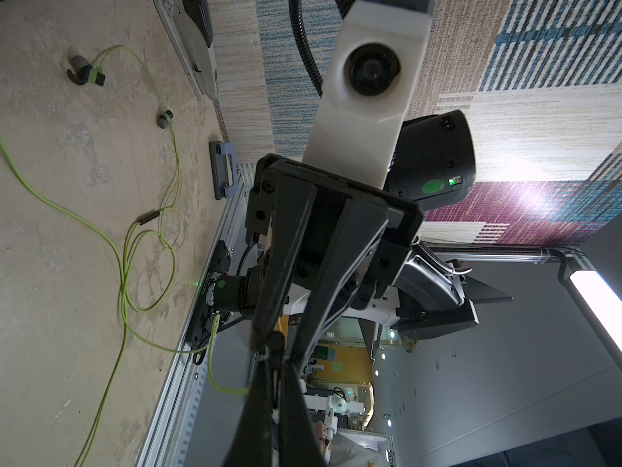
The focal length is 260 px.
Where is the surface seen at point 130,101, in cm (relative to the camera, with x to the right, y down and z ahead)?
(-19.7, -13.5, 26.1)

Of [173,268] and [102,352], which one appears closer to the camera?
[102,352]

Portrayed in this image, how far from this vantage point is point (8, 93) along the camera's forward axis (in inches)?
5.86

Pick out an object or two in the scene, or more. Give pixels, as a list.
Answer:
- small black earphone plug (275, 341)

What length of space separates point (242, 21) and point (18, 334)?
48.9cm

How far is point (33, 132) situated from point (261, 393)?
233 mm

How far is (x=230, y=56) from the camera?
1.502 feet

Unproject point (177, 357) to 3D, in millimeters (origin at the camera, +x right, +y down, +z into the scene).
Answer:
(-194, 166, 360)

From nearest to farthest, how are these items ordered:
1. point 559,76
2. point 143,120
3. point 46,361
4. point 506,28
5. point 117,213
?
point 46,361 → point 117,213 → point 143,120 → point 506,28 → point 559,76

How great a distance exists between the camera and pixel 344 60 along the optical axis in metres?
0.118

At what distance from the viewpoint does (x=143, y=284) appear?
286 mm

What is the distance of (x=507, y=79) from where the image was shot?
503 millimetres

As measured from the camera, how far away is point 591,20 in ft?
1.451

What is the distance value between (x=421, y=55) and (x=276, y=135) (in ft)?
1.654

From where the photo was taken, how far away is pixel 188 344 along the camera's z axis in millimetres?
396

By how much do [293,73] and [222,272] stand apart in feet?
1.258

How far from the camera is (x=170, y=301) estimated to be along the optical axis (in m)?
0.343

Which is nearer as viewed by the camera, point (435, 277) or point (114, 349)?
point (114, 349)
